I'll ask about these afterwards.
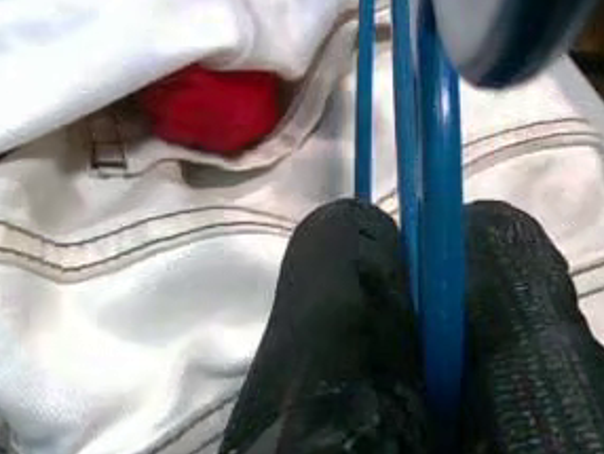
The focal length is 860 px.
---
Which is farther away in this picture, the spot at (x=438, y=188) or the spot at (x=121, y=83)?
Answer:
the spot at (x=121, y=83)
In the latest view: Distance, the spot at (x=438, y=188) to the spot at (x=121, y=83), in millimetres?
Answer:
148 mm
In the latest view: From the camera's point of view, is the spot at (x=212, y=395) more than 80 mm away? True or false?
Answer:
true
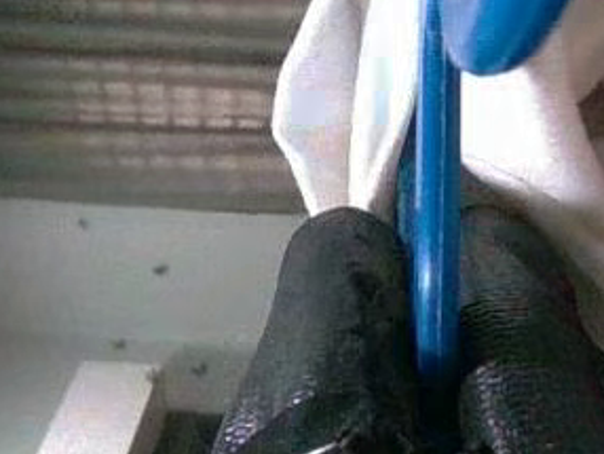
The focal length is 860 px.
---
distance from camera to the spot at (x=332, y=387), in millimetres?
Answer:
61 mm
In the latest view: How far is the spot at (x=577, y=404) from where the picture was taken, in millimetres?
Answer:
61 mm
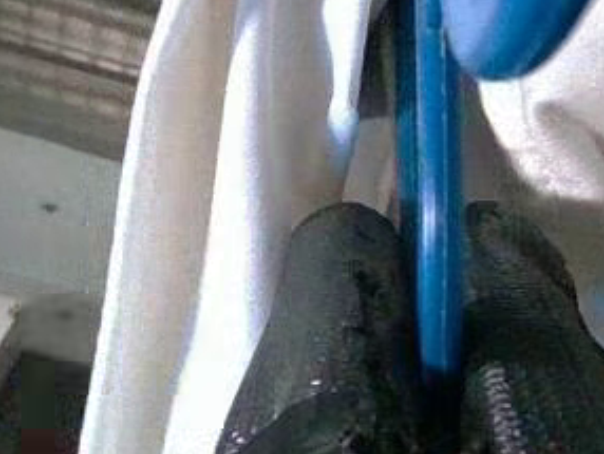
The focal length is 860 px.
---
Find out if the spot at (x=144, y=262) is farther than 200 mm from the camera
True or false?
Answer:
false
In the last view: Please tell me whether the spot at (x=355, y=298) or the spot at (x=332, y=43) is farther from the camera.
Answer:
the spot at (x=332, y=43)
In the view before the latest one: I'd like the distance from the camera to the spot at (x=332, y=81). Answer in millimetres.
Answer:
115 mm
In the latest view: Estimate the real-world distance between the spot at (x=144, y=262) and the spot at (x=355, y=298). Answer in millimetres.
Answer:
51 mm
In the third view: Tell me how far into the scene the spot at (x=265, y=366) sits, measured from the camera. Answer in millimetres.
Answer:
69 mm
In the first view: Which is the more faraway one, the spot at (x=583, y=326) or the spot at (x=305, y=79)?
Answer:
the spot at (x=305, y=79)
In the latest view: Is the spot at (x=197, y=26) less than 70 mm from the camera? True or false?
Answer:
false
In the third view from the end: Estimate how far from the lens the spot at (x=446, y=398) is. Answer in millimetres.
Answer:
69 mm
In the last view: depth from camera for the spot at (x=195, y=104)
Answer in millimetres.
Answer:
113 mm
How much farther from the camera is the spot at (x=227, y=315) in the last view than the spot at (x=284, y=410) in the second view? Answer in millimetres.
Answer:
41 mm
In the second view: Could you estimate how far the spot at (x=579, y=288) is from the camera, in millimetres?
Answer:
95 mm
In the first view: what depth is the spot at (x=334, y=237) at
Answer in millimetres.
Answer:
82 mm
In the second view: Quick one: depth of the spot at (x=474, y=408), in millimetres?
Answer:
65 mm
